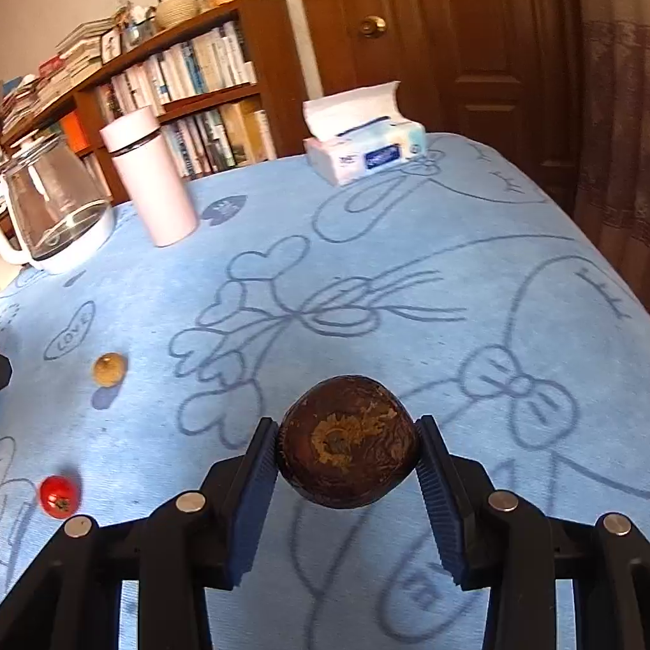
If a tape measure were stretched from the cherry tomato at [59, 495] to the dark brown wrinkled round fruit at [348, 451], which way would it unroll in the image, left or right?

right

If the dark brown wrinkled round fruit at [348, 451] slid steadily leftward across the picture while the small tan fruit at [110, 369] stayed put, would their side-to-side gap shrink at first?

yes

Moving the cherry tomato at [59, 495] away from the photo's centre by pulling: which side is the puller on, right or left?

left

Pulling the small tan fruit at [110, 369] to centre it in the picture: is the trailing edge its left or right side?

left

If the photo is revealed on screen with a downward wipe, which of the cherry tomato at [59, 495] or the small tan fruit at [110, 369] shows up first?

the small tan fruit

